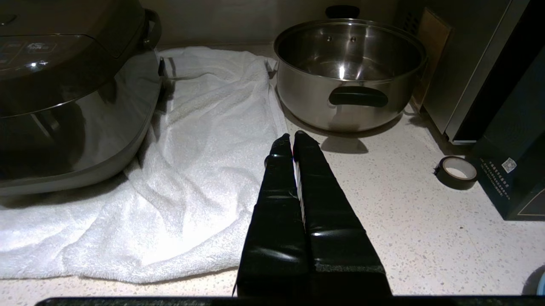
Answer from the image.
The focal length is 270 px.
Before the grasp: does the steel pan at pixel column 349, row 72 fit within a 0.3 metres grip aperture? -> yes
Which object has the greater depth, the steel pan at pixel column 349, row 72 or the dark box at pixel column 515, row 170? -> the steel pan
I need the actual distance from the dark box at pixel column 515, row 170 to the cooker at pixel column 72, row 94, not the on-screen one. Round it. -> about 0.52 metres
